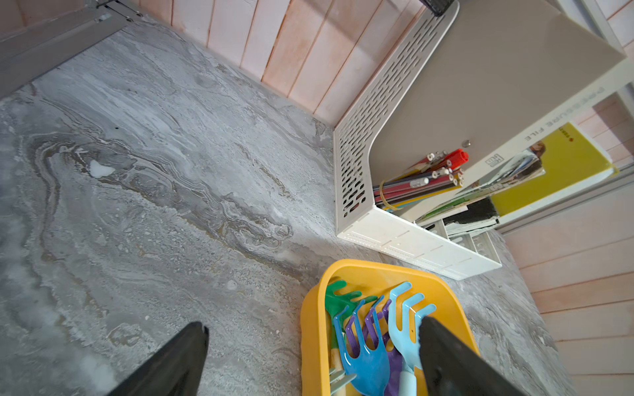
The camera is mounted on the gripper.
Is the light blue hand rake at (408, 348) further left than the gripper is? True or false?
false
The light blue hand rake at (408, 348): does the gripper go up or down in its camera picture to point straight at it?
It's down.
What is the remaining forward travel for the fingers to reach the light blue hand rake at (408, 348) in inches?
Approx. 3.6 inches.
